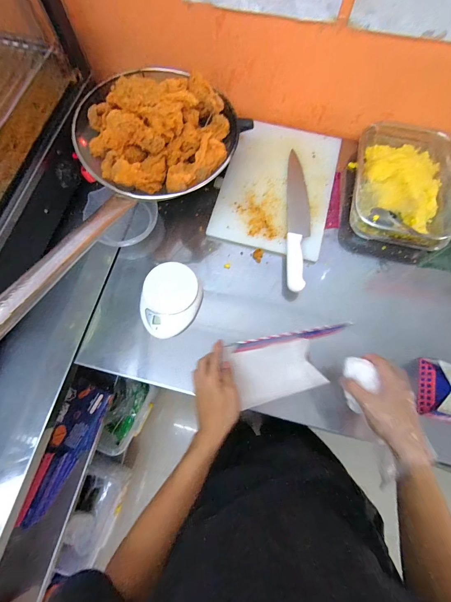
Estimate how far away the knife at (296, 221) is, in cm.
62.7
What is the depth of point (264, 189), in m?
0.658
